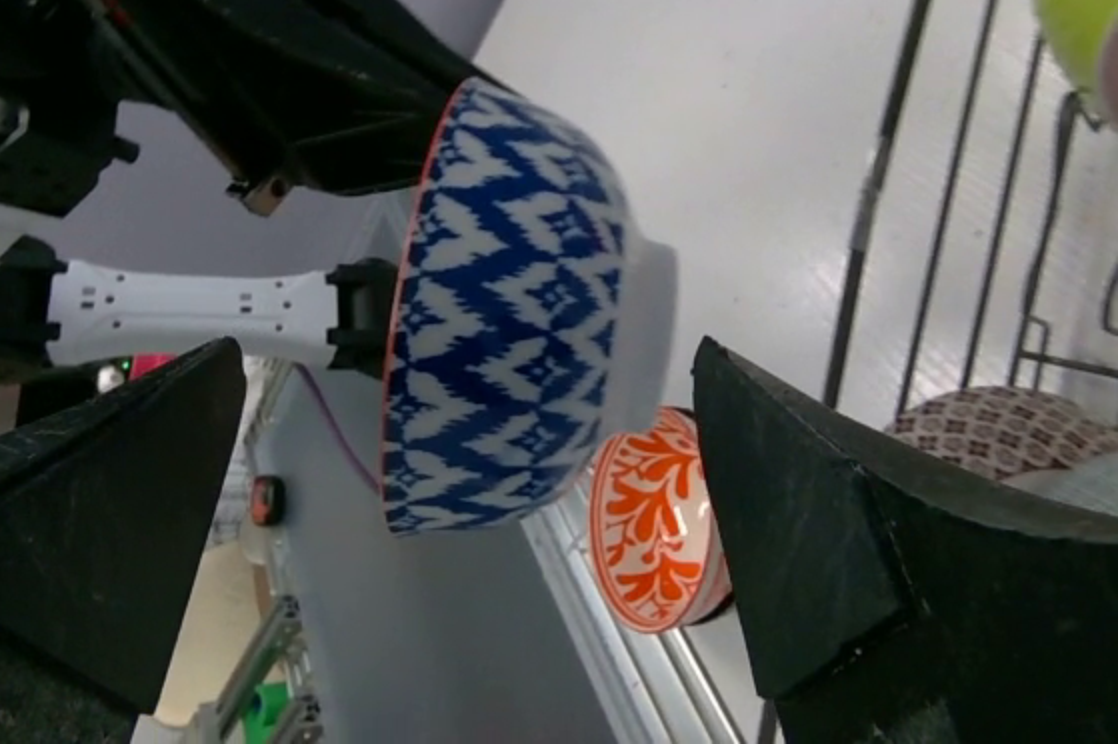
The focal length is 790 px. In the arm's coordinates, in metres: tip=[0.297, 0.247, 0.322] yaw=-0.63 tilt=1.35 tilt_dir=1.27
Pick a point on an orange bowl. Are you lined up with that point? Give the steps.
Orange bowl: pixel (659, 559)
Going straight down, the gripper lands at: (465, 357)
Error right in the picture ≈ -0.205 m, ignoring height (the point only appears right of the landing spot because of the viewpoint)
Error up in the picture ≈ -0.054 m
Picture right, in the arm's axes = (cos(yaw), sin(yaw)) = (cos(-0.63), sin(-0.63)) = (0.808, -0.589)
Picture up, in the arm's axes = (-sin(yaw), cos(yaw)) = (0.589, 0.808)
Move = error right × picture right + error up × picture up = -0.205 × (0.808, -0.589) + (-0.054) × (0.589, 0.808) = (-0.197, 0.077) m
New position = tip + move = (0.297, 0.247) + (-0.197, 0.077) = (0.100, 0.324) m
Distance to move = √((-0.197)² + 0.077²) = 0.212 m
Lined up (within 0.02 m)? 0.212 ≥ 0.02, so no
